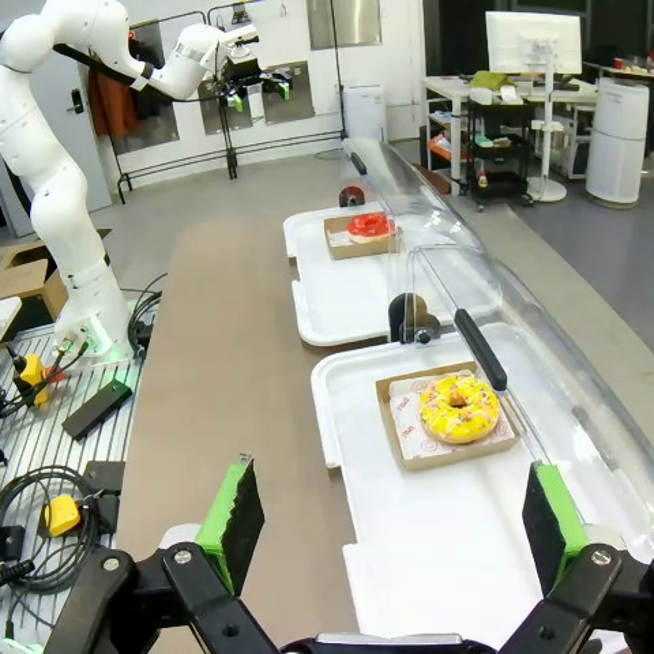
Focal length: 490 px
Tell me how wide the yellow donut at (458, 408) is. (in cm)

around 9.1 cm

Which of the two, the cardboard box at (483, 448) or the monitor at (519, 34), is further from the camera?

the monitor

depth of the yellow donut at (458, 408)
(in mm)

around 564 mm

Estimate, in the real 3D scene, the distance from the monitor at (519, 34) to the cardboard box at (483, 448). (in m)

around 2.435 m

